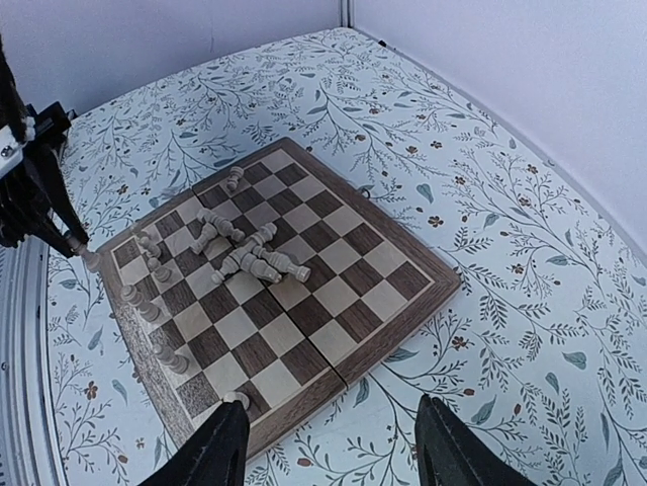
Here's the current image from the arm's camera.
### From the wrist camera view, how far is the pawn at (x=160, y=272) from the fingertips (centimeters)?
27.2 centimetres

### From the wrist camera view, how far is the board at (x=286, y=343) from the fingertips (centimeters)?
18.7 centimetres

